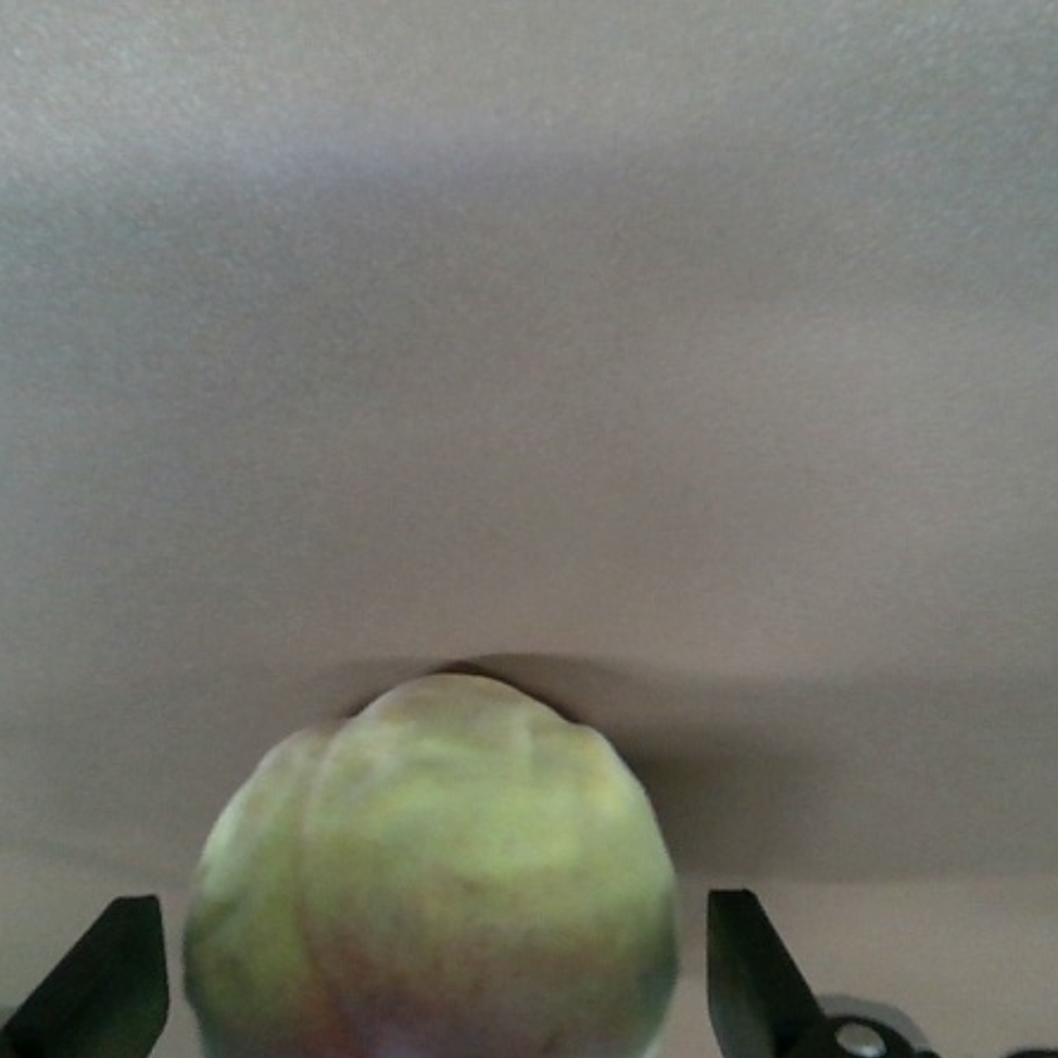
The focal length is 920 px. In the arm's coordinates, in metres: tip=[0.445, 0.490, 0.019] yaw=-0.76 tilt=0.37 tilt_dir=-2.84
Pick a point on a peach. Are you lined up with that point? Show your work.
Peach: at (431, 930)
Spot straight below the gripper: (460, 835)
Offset right in the image ≈ 0.007 m (measured in the arm's xy plane; from this camera angle, the point appears left of the landing spot)
Offset up in the image ≈ 0.027 m (measured in the arm's xy plane; from this camera angle, the point appears below the landing spot)
Image right, in the arm's axes = (cos(yaw), sin(yaw)) = (cos(-0.76), sin(-0.76)) = (0.725, -0.689)
Image up, in the arm's axes = (-sin(yaw), cos(yaw)) = (0.689, 0.725)
Move = offset right · image right + offset up · image up = 0.007 · (0.725, -0.689) + 0.027 · (0.689, 0.725) = (0.024, 0.015) m
Goal = tip + move = (0.445, 0.490) + (0.024, 0.015) = (0.469, 0.505) m
Distance to move = √(0.024² + 0.015²) = 0.028 m
Lined up (within 0.02 m)? 0.028 ≥ 0.02, so no
